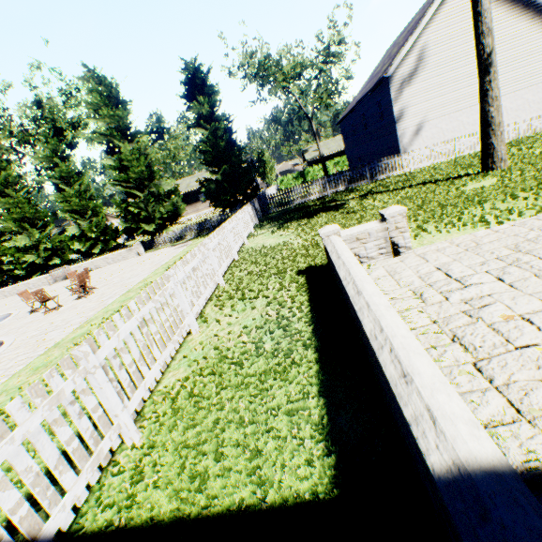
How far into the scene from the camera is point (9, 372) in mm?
7198

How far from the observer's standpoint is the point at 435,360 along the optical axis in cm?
328

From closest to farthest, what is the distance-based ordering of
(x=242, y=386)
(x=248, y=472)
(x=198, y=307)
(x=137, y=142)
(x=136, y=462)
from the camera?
(x=248, y=472), (x=136, y=462), (x=242, y=386), (x=198, y=307), (x=137, y=142)

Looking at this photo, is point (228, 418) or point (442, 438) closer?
point (442, 438)

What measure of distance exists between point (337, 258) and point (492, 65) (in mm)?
10995

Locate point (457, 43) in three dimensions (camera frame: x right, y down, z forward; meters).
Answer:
(11.15, -13.62, 18.57)

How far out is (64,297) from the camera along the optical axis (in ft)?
50.7

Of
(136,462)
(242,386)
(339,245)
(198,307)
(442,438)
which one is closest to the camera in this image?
(442,438)

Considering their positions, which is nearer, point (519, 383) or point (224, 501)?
point (224, 501)

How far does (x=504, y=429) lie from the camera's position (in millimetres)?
2381

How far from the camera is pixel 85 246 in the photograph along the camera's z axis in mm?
24748

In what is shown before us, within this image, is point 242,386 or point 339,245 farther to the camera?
point 339,245

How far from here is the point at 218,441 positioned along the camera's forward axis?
10.5 ft

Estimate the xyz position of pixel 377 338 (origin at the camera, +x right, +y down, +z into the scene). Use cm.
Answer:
(94, 60, 265)

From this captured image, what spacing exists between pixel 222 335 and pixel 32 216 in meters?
27.4

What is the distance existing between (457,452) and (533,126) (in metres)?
26.1

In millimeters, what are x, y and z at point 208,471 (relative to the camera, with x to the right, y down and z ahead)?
(-602, 1928, 2825)

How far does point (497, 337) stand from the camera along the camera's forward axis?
336 cm

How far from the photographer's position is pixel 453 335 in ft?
11.8

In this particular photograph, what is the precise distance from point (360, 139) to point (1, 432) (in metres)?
33.0

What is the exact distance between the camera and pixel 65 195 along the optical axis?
79.7 feet

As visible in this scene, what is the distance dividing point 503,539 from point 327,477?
152 centimetres

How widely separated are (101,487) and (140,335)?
1.86m
